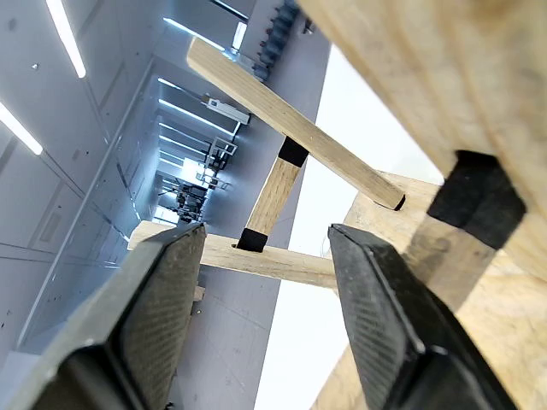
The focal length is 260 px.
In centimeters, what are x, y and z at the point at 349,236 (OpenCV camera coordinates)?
(2.4, 0.6, 8.1)

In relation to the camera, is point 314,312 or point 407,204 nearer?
point 407,204

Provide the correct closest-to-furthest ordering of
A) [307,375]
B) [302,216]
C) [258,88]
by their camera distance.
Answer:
[258,88], [307,375], [302,216]

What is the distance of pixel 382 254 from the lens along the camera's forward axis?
68 mm

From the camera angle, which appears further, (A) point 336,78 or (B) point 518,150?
(A) point 336,78

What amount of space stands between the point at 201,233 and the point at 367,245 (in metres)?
0.059

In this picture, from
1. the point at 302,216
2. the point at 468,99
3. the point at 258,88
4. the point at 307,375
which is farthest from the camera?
the point at 302,216

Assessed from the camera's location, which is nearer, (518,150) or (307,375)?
(518,150)

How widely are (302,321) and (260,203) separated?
0.748ft

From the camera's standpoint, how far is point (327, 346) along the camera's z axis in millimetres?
288

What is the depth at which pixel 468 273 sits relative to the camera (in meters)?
0.075

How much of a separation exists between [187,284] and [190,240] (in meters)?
0.014

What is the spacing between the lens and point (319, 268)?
0.658 feet

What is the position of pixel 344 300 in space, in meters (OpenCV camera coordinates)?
(0.023, 0.027, 0.084)

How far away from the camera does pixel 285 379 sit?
33.6 cm

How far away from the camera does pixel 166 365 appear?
69 millimetres

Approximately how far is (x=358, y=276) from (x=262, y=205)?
118 mm

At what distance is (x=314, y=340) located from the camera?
0.310 meters

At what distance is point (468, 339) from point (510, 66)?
51 millimetres

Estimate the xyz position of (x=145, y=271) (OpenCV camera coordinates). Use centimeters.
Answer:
(-3.1, 1.3, 6.3)

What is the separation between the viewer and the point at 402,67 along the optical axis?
5.8cm

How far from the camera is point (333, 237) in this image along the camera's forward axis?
95 mm

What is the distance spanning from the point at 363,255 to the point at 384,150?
0.292 metres
